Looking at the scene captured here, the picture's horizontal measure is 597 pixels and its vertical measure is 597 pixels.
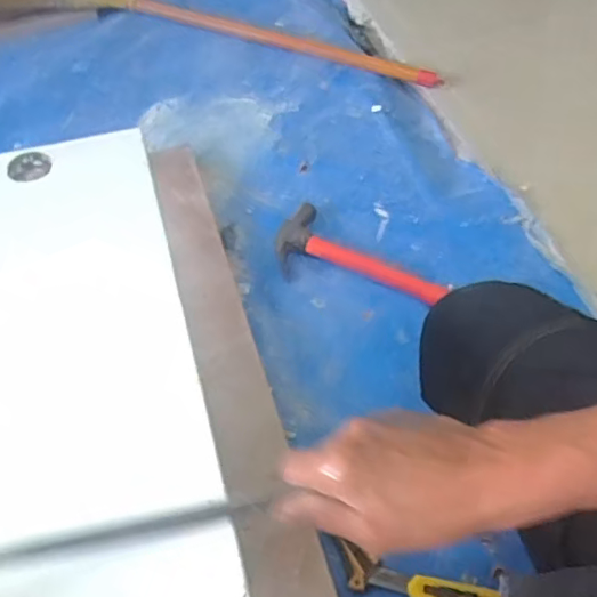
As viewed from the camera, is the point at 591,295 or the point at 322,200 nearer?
the point at 591,295

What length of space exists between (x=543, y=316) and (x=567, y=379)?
0.205 ft

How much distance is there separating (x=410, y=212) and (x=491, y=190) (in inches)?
5.71

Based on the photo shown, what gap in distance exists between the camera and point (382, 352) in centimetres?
85.1

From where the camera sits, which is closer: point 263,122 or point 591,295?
point 591,295

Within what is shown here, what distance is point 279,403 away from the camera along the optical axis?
826mm

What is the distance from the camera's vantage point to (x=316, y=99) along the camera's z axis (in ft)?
3.737

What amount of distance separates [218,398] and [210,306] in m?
0.140

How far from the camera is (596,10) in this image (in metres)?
1.276

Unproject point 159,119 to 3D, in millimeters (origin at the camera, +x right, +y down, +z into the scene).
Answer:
(-238, -306, 1128)

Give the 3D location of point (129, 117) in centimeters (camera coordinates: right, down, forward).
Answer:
(-29.6, -31.8, 116.0)

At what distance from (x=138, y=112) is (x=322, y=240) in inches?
17.91

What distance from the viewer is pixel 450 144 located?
110.1cm

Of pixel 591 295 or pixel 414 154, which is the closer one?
pixel 591 295

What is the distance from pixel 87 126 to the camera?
1146mm

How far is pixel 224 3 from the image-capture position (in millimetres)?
1317

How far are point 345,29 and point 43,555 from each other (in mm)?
1153

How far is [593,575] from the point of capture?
44.2 cm

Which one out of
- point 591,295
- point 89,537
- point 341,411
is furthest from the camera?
point 591,295

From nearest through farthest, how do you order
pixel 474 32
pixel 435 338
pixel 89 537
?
pixel 89 537 < pixel 435 338 < pixel 474 32

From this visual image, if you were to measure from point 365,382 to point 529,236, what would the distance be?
35.1 centimetres

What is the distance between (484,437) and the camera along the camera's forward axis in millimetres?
369

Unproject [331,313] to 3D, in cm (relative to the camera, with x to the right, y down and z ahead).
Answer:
(4.5, 2.1, 89.3)
